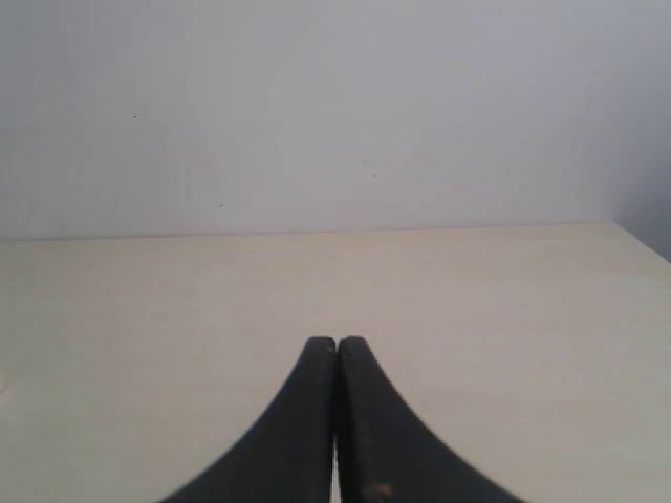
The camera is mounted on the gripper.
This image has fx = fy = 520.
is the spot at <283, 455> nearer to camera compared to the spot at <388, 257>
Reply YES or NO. YES.
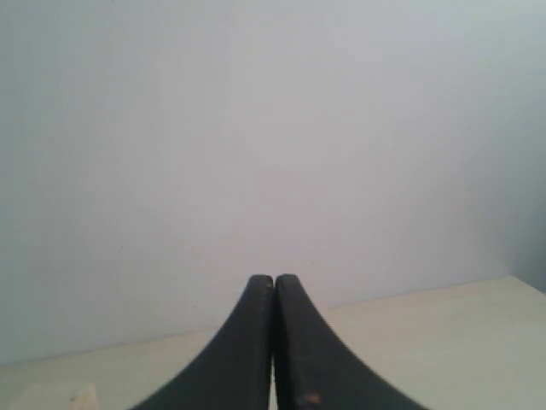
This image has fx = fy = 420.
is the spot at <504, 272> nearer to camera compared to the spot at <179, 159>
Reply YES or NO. NO.
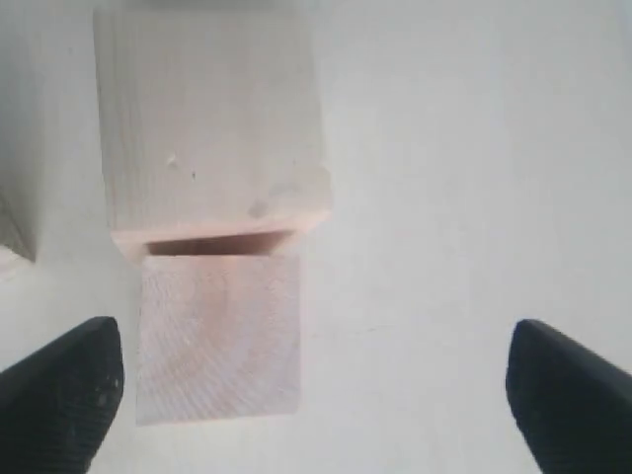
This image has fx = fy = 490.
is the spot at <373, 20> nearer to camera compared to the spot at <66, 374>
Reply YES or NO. NO.
